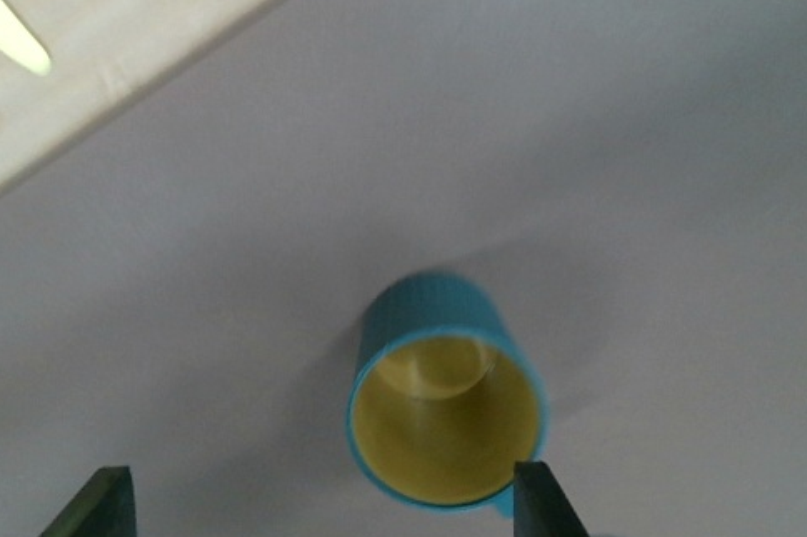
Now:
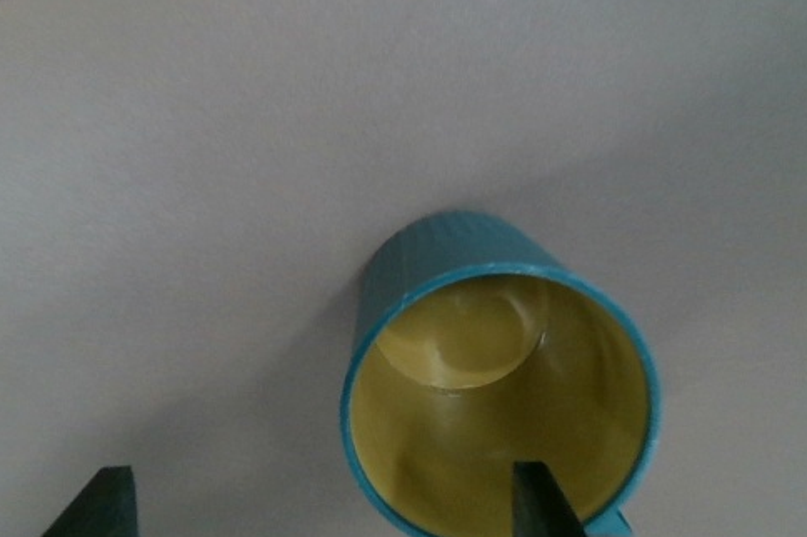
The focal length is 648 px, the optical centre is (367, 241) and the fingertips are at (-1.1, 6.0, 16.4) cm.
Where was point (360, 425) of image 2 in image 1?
[357, 422]
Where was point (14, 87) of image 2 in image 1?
[117, 181]
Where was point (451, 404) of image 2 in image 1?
[425, 409]
